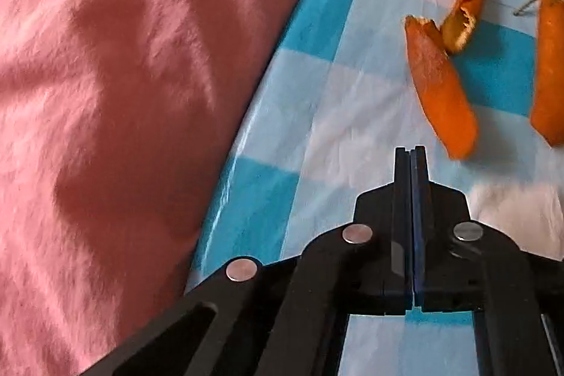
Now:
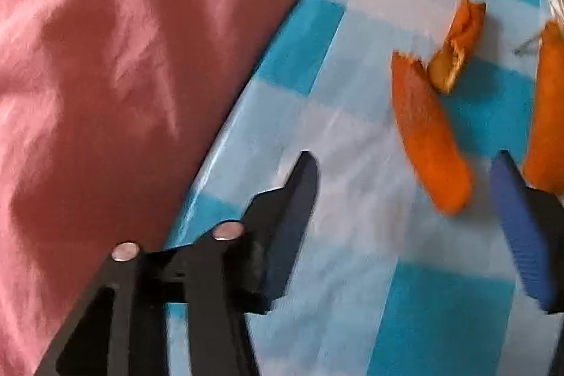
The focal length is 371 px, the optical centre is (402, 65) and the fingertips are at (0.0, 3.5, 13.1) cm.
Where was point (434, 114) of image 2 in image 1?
[444, 72]
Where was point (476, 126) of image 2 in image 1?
[484, 81]
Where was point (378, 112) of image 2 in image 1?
[397, 73]
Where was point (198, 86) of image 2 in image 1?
[230, 59]
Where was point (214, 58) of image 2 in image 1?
[243, 33]
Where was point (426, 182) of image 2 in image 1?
[441, 132]
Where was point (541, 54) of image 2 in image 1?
[540, 14]
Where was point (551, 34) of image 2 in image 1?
out of view
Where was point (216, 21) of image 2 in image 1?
out of view
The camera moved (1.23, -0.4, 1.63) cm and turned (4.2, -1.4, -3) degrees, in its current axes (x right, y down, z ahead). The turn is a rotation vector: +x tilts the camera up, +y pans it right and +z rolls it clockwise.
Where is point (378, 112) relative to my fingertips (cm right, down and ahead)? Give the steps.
Same point in image 1: (397, 73)
Lens distortion: small
Without the rotation = (397, 73) rotated by (-4.2, 1.4, 3) degrees = (405, 100)
Shift in x = 405 - 378 = 27 px
Pixels from centre = 405 - 402 = 3 px
Depth = (focal length * move right - pixels from centre * move ahead) / shift = (371 * 1.23 - 3 * 1.63) / 27 = (456.33 - 4.89) / 27 = 451.44 / 27 = 16.7 cm
Right of the camera = (x - centre x) * depth / focal length = (378 - 402) * 16.7 / 371 = -1.1 cm
Down from the camera = (y - centre y) * depth / focal length = (112 - 65) * 16.7 / 371 = 2.1 cm
From the fingertips = (right, down, depth) - fingertips = (-1.1, 2.1, 16.7) - (0.0, 3.5, 13.1) = (-1.1, -1.4, 3.6) cm
Between the fingers? no
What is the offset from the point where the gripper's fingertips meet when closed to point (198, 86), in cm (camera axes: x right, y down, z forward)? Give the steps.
Same point in image 1: (230, 59)
Lens distortion: too large to triangulate
Depth: about 13.7 cm
Right of the camera: about -8.4 cm
Down from the camera: about 0.9 cm
From the fingertips = (right, down, depth) - fingertips = (-8.4, 0.9, 13.7) - (0.0, 3.5, 13.1) = (-8.4, -2.6, 0.6) cm
Between the fingers? no
